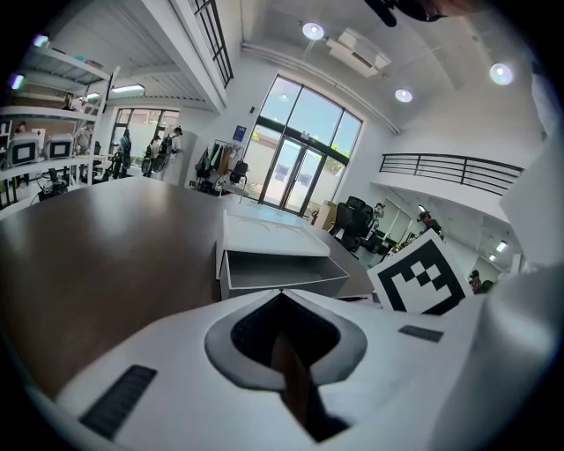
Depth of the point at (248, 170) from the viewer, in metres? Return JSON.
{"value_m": 3.80}

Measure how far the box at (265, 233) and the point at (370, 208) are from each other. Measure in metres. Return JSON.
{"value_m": 3.12}

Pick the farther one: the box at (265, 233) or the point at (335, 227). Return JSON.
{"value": "point at (335, 227)"}

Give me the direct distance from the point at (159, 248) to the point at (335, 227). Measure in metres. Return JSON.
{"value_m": 2.22}

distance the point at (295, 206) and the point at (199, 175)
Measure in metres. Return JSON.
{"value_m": 3.35}

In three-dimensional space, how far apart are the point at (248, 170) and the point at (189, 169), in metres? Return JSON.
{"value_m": 1.85}

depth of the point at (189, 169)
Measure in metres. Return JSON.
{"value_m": 3.41}

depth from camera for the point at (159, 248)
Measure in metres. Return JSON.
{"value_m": 0.21}

